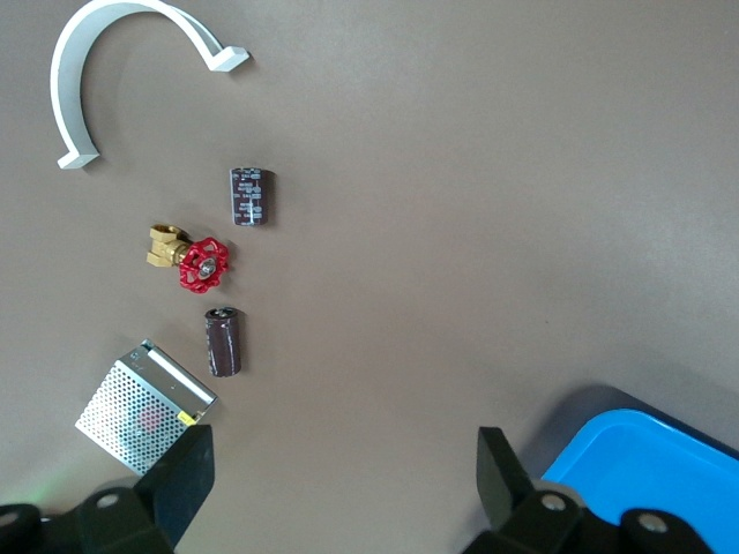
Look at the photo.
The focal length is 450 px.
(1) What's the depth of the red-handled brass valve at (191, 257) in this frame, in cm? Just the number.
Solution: 37.9
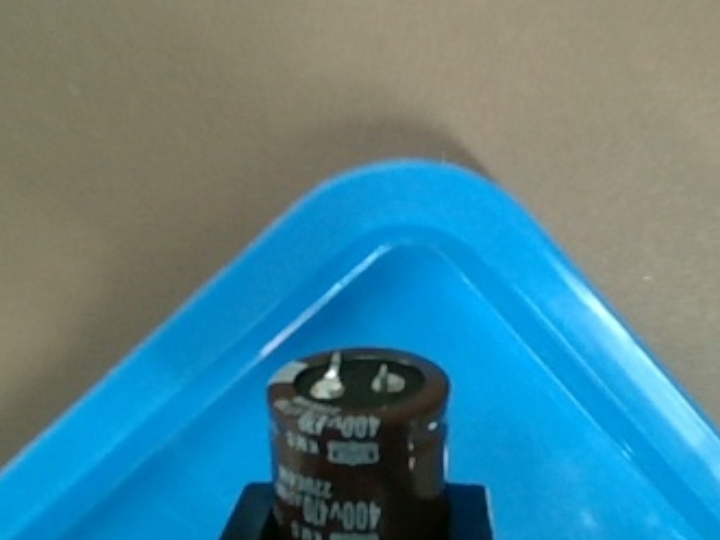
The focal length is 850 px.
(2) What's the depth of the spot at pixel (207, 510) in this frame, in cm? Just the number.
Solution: 24.2
